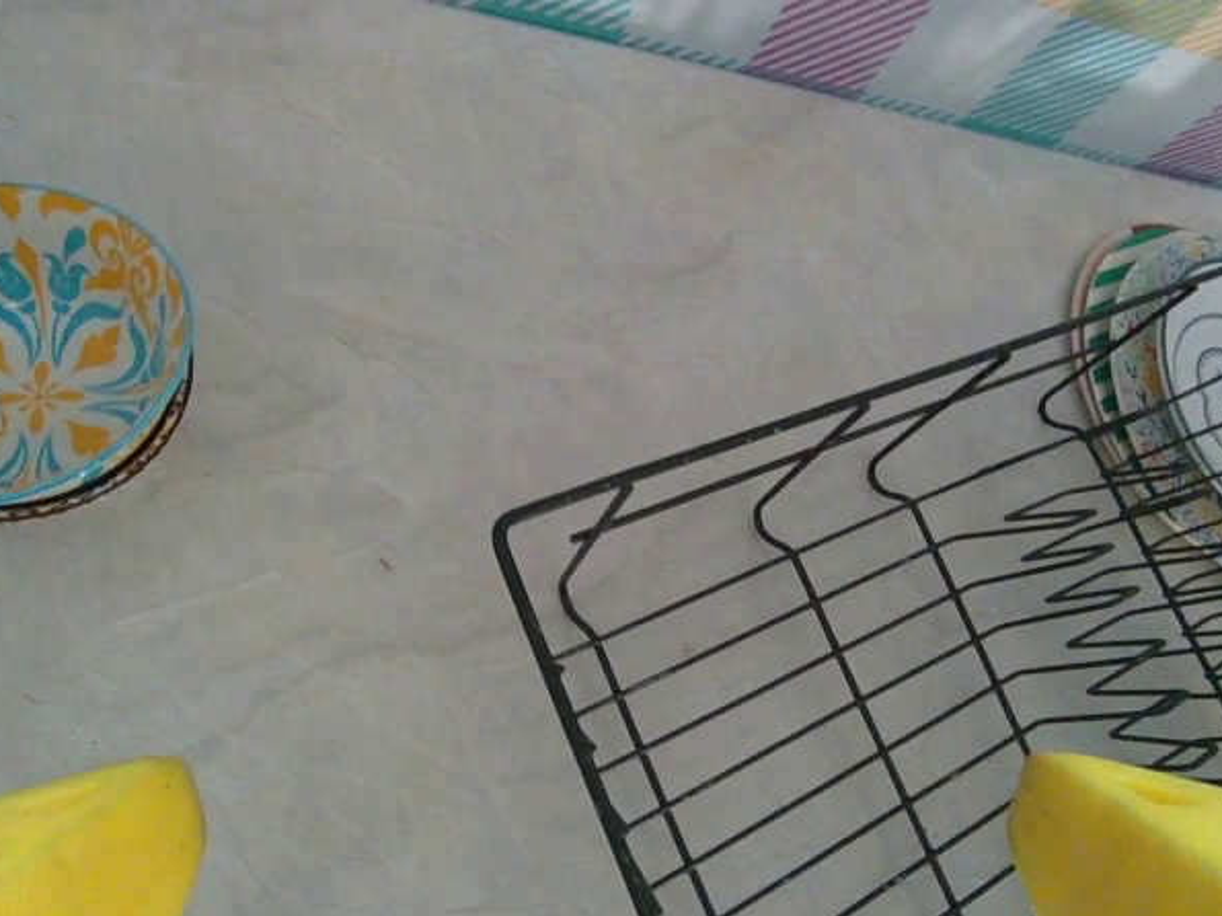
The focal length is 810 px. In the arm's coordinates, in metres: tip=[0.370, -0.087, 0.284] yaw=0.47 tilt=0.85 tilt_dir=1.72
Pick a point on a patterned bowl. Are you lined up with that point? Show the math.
Patterned bowl: pixel (58, 346)
Where the gripper would land if lowered straight down: (384, 787)
Offset right in the image ≈ -0.137 m
Offset up in the image ≈ 0.159 m
Image right, in the arm's axes = (cos(yaw), sin(yaw)) = (cos(0.47), sin(0.47)) = (0.892, 0.453)
Image up, in the arm's axes = (-sin(yaw), cos(yaw)) = (-0.453, 0.892)
Move = offset right · image right + offset up · image up = -0.137 · (0.892, 0.453) + 0.159 · (-0.453, 0.892) = (-0.194, 0.080) m
New position = tip + move = (0.370, -0.087) + (-0.194, 0.080) = (0.176, -0.007) m
Length of the move = √((-0.194)² + 0.080²) = 0.210 m
Lined up (within 0.02 m)? 0.210 ≥ 0.02, so no
